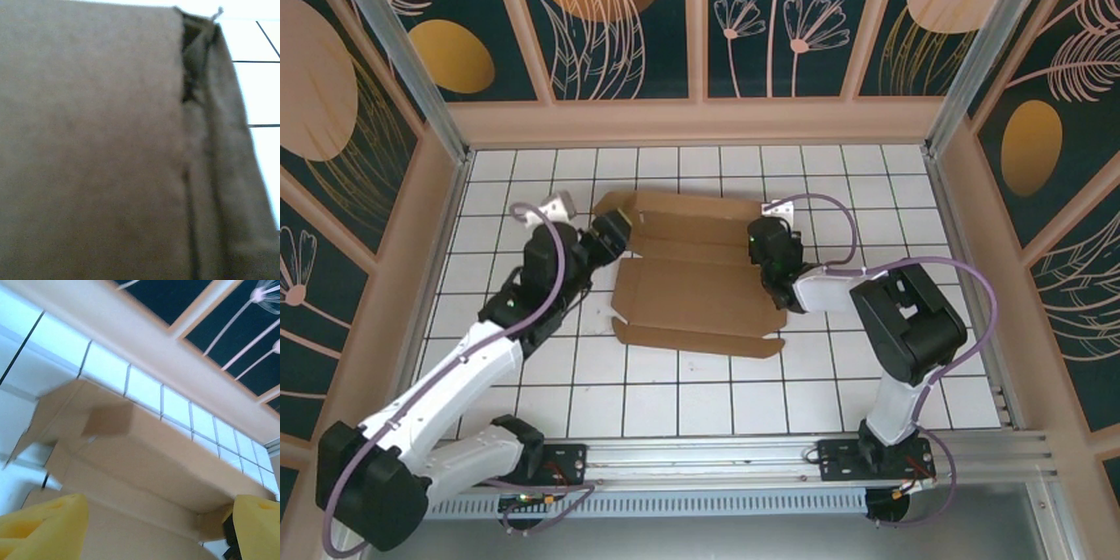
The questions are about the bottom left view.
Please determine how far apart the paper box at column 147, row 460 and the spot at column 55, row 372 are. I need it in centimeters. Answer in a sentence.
As the crow flies, the paper box at column 147, row 460 to the spot at column 55, row 372 is 23.0 cm.

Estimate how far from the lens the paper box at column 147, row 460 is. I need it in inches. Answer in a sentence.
In this image, the depth of the paper box at column 147, row 460 is roughly 11.7 in.

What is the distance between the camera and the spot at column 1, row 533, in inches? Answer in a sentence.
Measured from the camera, the spot at column 1, row 533 is 2.7 in away.

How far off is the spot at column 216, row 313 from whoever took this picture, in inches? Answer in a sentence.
Measured from the camera, the spot at column 216, row 313 is 18.6 in away.

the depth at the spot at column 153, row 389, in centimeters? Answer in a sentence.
Seen from the camera, the spot at column 153, row 389 lies at a depth of 55.5 cm.

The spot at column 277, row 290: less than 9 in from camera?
No.

